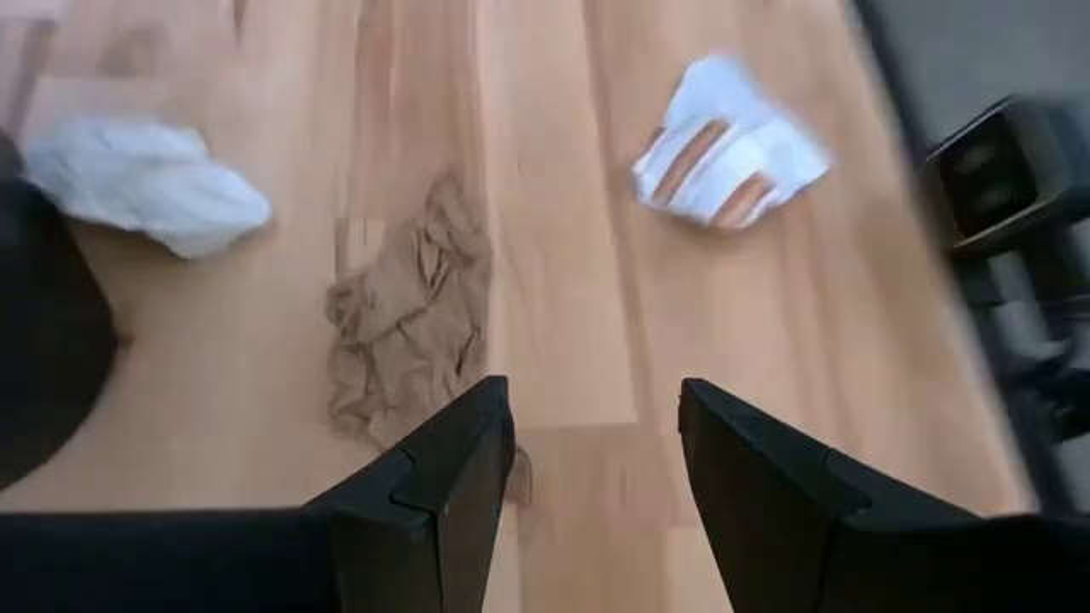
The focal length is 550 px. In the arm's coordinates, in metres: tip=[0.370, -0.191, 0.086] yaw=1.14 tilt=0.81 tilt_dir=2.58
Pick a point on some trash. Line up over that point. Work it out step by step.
Trash: pixel (130, 176)
Going straight down, the gripper lands at: (547, 476)
Gap right in the picture ≈ -0.141 m
Gap up in the picture ≈ 0.086 m
Picture right, in the arm's axes = (cos(yaw), sin(yaw)) = (cos(1.14), sin(1.14)) = (0.418, 0.909)
Picture up, in the arm's axes = (-sin(yaw), cos(yaw)) = (-0.909, 0.418)
Move = gap right × picture right + gap up × picture up = -0.141 × (0.418, 0.909) + 0.086 × (-0.909, 0.418) = (-0.137, -0.092) m
Goal = tip + move = (0.370, -0.191) + (-0.137, -0.092) = (0.233, -0.283) m
Length of the move = √((-0.137)² + (-0.092)²) = 0.165 m
Lined up before moving (within 0.02 m)? 0.165 ≥ 0.02, so no
